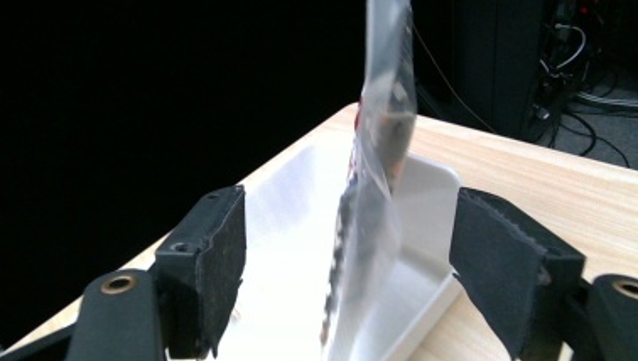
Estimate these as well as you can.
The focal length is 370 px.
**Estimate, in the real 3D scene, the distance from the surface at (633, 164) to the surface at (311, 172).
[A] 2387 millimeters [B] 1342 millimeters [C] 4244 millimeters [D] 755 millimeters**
[B] 1342 millimeters

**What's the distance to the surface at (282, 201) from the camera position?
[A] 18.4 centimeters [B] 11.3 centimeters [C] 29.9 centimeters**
[C] 29.9 centimeters

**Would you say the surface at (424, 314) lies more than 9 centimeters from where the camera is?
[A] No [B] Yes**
[B] Yes

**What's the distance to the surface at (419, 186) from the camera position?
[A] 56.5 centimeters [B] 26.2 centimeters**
[B] 26.2 centimeters

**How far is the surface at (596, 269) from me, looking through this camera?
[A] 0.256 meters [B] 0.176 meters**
[A] 0.256 meters

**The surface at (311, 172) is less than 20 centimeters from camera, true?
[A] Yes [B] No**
[B] No

